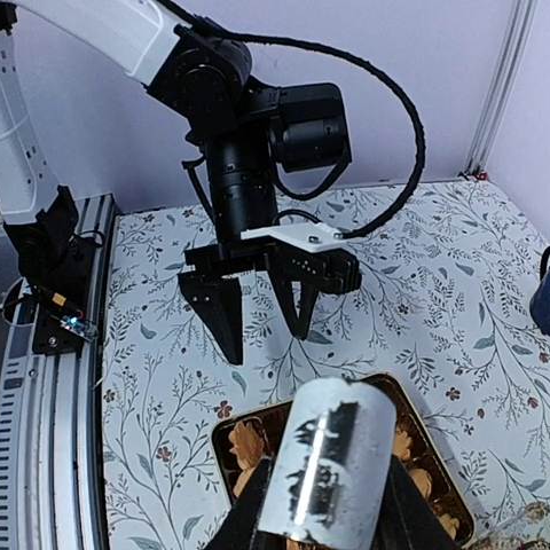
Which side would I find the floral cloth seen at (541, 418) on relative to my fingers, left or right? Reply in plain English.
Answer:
The side of the gripper that the floral cloth seen at (541, 418) is on is the right.
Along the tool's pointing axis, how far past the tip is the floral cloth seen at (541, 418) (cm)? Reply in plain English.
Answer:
Along where the gripper points, the separation between its tips and the floral cloth seen at (541, 418) is 21.5 cm.
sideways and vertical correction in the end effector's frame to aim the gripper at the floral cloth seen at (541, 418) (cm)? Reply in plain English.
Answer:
To center the floral cloth seen at (541, 418) on the tool axis, the gripper moves 25.4 cm right and 23.2 cm down.
